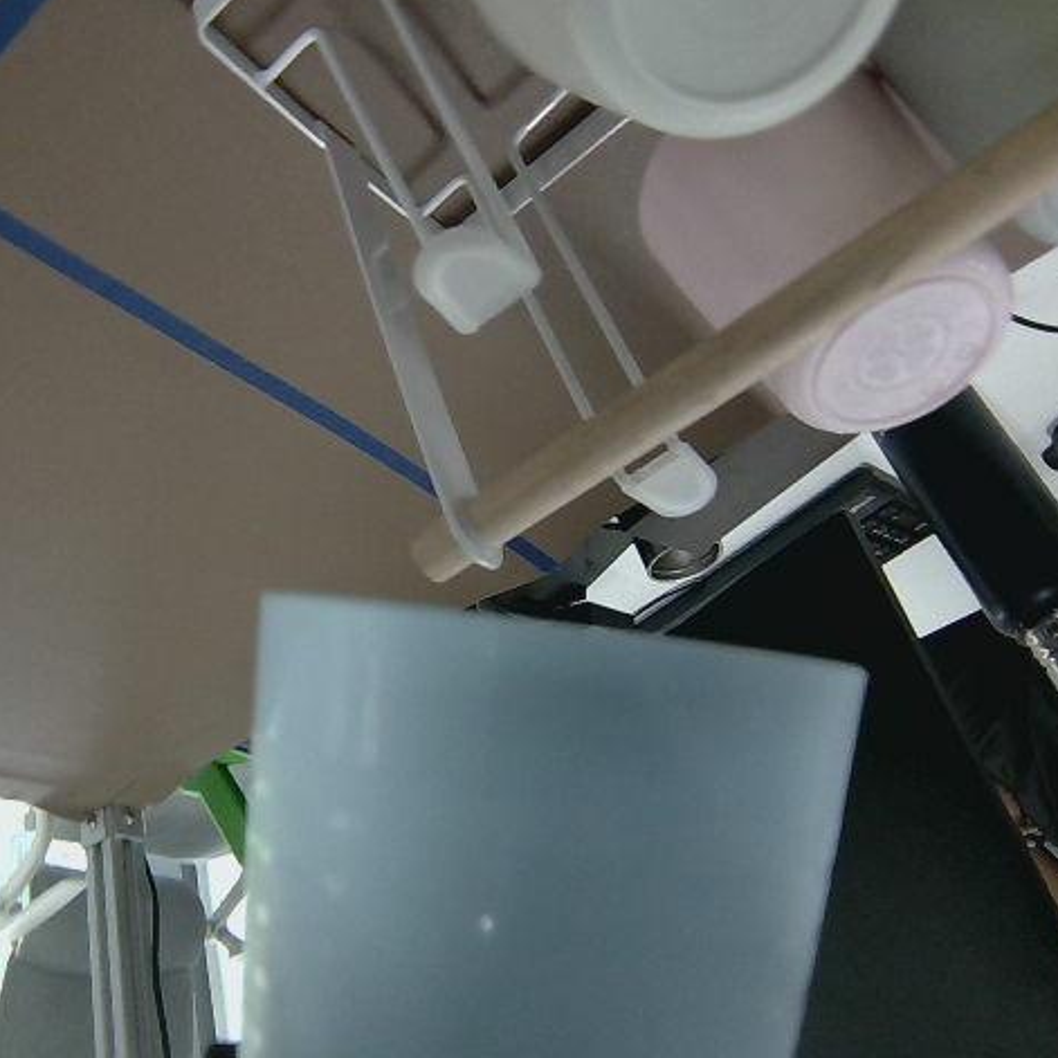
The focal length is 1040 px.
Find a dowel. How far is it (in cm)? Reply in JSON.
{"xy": [753, 351], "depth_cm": 21.5}
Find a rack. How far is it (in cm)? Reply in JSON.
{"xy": [475, 281], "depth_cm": 20.4}
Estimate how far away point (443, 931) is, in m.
0.111
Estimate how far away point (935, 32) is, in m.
0.239
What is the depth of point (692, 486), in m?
0.279
